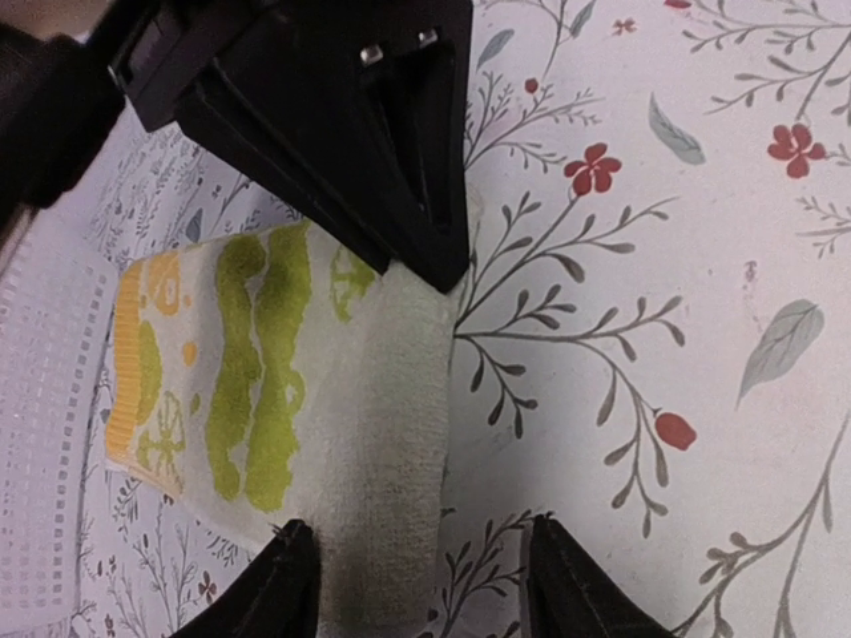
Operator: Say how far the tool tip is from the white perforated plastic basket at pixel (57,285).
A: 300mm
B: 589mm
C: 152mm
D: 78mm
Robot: A
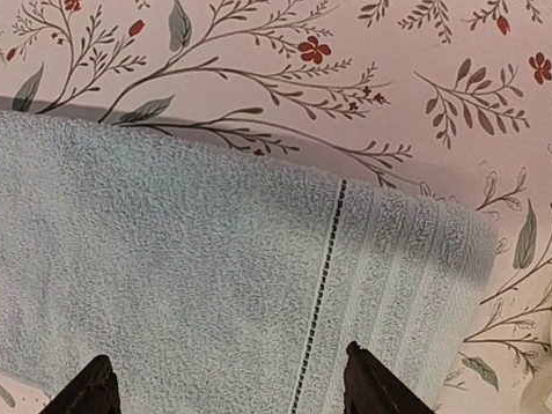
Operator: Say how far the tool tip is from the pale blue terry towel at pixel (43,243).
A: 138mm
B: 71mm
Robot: A
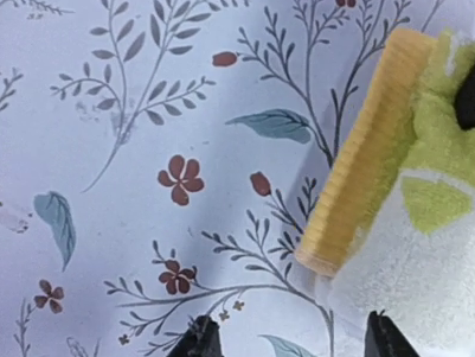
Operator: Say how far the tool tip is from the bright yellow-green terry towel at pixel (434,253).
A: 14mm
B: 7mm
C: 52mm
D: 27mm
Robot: C
